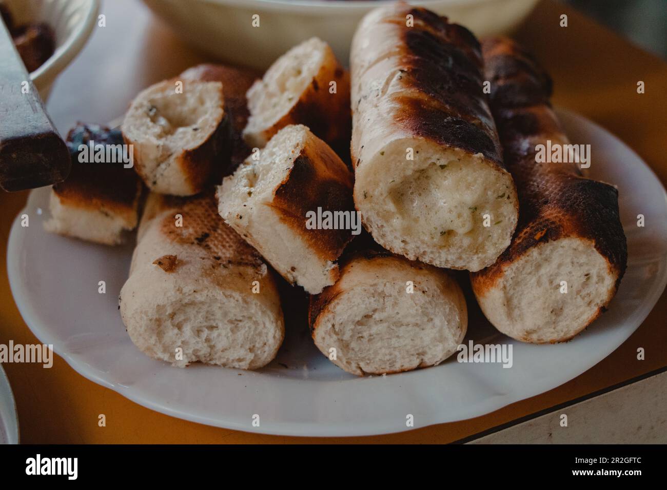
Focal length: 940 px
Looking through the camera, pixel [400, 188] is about 31.0 cm away.
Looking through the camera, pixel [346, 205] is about 32.7 cm away.
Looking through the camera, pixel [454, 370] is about 32.4 cm away.
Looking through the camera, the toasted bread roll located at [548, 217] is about 31.8 cm away.
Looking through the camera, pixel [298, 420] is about 30.7 cm away.
